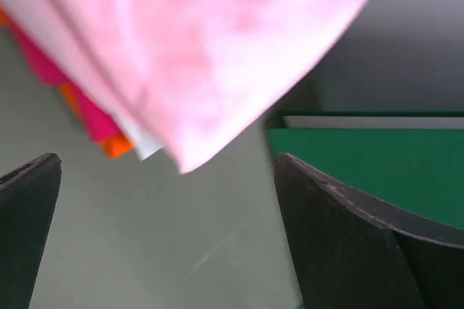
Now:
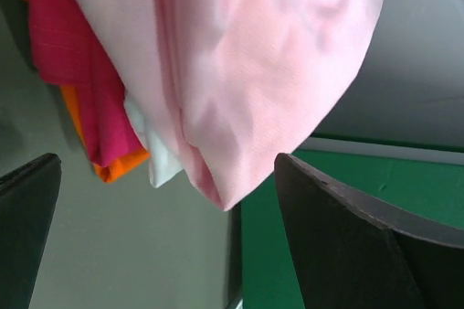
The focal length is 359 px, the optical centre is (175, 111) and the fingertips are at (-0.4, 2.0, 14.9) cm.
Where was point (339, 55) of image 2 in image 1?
[274, 30]
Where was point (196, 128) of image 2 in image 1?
[134, 108]
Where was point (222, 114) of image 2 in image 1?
[155, 95]
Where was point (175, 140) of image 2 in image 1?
[132, 119]
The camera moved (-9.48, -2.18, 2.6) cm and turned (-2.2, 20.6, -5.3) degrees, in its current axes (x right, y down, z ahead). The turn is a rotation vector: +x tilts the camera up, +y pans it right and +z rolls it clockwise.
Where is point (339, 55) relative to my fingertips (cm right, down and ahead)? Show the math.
Same point in image 1: (274, 30)
Lens distortion: small
With the camera's turn undone = (274, 30) rotated by (2.2, -20.6, 5.3) degrees = (150, 22)
Disparity in x = 150 - 339 = -189 px
Pixels from centre = 150 - 175 = -25 px
Depth = (focal length × move right - pixels from centre × move ahead) / disparity = (359 × (-9.48) - (-25) × 2.6) / (-189) = (-3403.32 - (-65)) / (-189) = -3338.32 / (-189) = 17.7 cm
Right of the camera = (x - centre x) × depth / focal length = (339 - 175) × 17.7 / 359 = 8.1 cm
Down from the camera = (y - centre y) × depth / focal length = (55 - 111) × 17.7 / 359 = -2.8 cm
From the fingertips = (right, down, depth) - fingertips = (8.1, -2.8, 17.7) - (-0.4, 2.0, 14.9) = (8.5, -4.8, 2.8) cm
Between the fingers? no
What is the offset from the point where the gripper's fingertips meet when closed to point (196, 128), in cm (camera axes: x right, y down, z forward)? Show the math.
Same point in image 1: (134, 108)
Lens distortion: small
With the camera's turn undone = (134, 108) rotated by (2.2, -20.6, 5.3) degrees = (-8, 82)
Disparity in x = -8 - 196 = -204 px
Pixels from centre = -8 - 175 = -183 px
Depth = (focal length × move right - pixels from centre × move ahead) / disparity = (359 × (-9.48) - (-183) × 2.6) / (-204) = (-3403.32 - (-475.8)) / (-204) = -2927.52 / (-204) = 14.4 cm
Right of the camera = (x - centre x) × depth / focal length = (196 - 175) × 14.4 / 359 = 0.8 cm
Down from the camera = (y - centre y) × depth / focal length = (128 - 111) × 14.4 / 359 = 0.7 cm
From the fingertips = (right, down, depth) - fingertips = (0.8, 0.7, 14.4) - (-0.4, 2.0, 14.9) = (1.2, -1.3, -0.5) cm
Between the fingers? maybe
